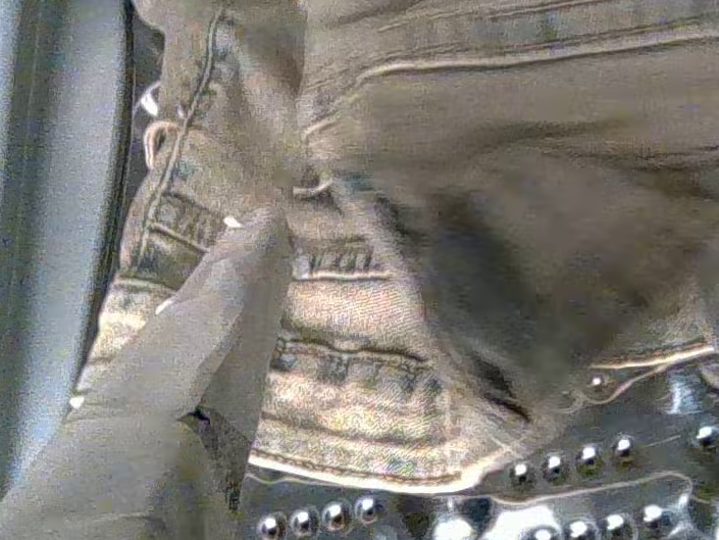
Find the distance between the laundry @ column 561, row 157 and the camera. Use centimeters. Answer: The camera is 18.0 centimeters from the laundry @ column 561, row 157.
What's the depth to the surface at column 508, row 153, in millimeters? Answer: About 182 millimeters.
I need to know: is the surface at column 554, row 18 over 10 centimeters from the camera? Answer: yes
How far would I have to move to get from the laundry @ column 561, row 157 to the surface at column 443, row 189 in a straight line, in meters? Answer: approx 0.034 meters
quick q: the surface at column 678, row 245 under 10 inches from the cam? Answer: yes
